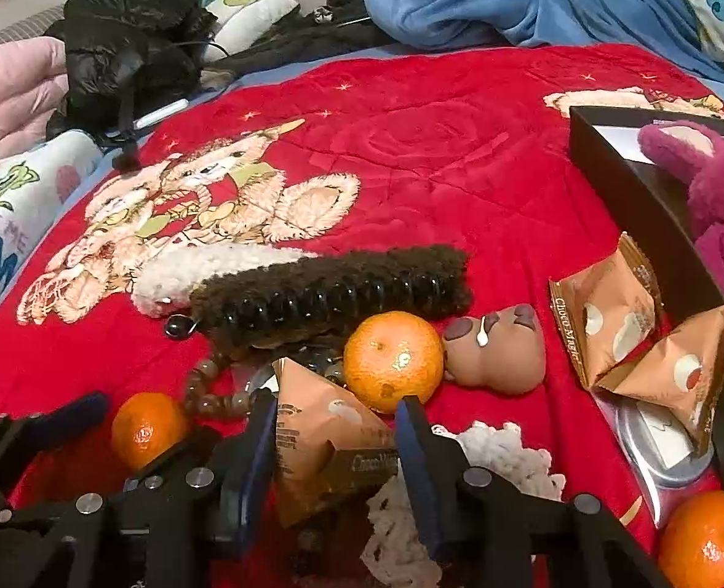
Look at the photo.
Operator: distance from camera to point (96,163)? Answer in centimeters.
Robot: Close to 56.1 cm.
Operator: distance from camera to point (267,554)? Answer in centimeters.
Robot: Close to 11.0 cm.
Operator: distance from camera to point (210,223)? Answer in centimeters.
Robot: Close to 27.7 cm.
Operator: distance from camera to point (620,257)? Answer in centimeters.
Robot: Close to 11.5 cm.
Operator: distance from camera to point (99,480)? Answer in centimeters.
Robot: Close to 13.8 cm.
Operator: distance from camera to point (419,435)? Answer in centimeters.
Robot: Close to 9.2 cm.
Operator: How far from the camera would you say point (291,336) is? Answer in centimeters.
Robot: The depth is 15.1 cm.
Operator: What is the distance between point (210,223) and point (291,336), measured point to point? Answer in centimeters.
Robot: About 17.1 cm apart.
